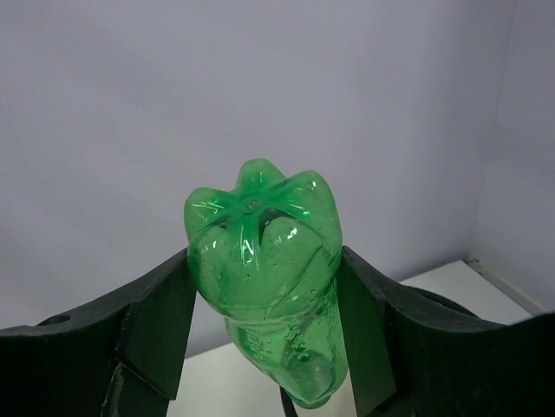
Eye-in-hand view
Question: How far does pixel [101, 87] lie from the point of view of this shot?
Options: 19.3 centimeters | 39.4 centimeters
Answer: 39.4 centimeters

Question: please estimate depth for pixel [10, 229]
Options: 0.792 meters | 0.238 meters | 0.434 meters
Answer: 0.434 meters

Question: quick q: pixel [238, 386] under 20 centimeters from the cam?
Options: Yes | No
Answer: No

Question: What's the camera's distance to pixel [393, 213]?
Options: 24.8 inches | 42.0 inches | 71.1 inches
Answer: 24.8 inches

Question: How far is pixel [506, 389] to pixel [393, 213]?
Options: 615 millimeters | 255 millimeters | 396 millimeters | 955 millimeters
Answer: 615 millimeters

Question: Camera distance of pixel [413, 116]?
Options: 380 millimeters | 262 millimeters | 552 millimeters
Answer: 552 millimeters

